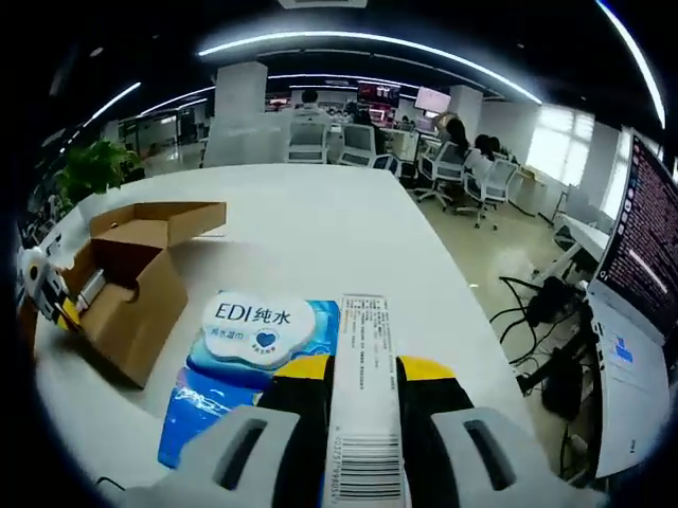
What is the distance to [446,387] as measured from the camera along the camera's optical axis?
0.228 ft

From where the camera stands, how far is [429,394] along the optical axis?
0.222 feet

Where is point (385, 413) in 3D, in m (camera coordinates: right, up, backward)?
(0.012, -0.059, -0.070)

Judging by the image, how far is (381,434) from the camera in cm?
6.1

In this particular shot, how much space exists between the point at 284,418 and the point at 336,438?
0.022 metres

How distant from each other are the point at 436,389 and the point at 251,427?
0.067 m

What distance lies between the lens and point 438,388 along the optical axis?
70 mm

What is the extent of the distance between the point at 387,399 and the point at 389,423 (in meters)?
0.011

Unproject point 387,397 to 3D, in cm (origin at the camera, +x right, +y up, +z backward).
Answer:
(1.4, -5.5, -7.6)

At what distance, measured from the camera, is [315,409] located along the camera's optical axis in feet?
0.203

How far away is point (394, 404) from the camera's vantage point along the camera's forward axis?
0.073m

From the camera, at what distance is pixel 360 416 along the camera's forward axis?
0.224 feet

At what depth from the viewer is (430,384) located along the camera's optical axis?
0.240 feet

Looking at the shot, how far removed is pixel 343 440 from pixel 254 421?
3.1cm

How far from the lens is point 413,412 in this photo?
0.060 metres

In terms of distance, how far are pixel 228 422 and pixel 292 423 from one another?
22mm

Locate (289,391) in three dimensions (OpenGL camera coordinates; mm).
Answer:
(-24, -50, -72)
